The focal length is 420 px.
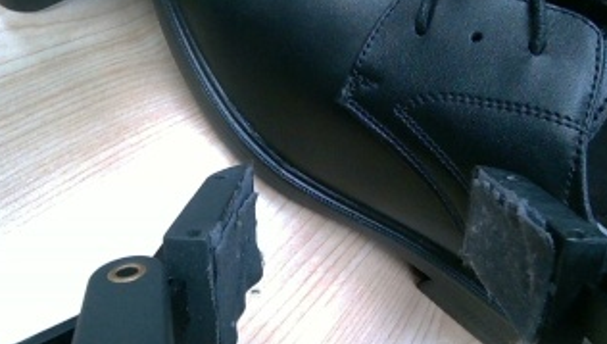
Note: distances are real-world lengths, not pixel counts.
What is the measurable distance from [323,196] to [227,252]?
90mm

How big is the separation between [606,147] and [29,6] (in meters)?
0.243

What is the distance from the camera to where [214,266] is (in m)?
0.076

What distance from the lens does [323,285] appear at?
170mm

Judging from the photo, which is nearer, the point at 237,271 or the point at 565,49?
the point at 237,271

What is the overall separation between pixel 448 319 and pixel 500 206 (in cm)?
10.9

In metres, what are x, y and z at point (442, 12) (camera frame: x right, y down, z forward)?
(0.043, -0.050, 0.130)

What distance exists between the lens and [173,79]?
0.627ft

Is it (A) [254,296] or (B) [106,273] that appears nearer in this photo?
(B) [106,273]

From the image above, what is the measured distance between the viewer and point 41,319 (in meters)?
0.140

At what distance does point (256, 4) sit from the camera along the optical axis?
0.524ft

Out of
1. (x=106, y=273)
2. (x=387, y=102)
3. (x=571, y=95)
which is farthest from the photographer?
(x=387, y=102)

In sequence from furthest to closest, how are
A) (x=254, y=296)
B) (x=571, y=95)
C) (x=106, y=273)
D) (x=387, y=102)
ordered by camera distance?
1. (x=254, y=296)
2. (x=387, y=102)
3. (x=571, y=95)
4. (x=106, y=273)

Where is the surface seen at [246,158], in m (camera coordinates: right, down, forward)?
(-0.024, -0.006, 0.179)

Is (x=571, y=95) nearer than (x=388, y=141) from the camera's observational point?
Yes

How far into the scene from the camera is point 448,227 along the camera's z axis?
142 millimetres

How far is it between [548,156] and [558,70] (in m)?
0.025

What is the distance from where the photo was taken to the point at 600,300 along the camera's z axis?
68 millimetres

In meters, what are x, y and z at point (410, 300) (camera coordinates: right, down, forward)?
(0.046, 0.056, 0.177)

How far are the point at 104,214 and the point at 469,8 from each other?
0.477ft

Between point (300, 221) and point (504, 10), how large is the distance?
108 millimetres

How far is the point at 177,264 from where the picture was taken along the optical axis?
75mm

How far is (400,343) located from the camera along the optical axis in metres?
0.168
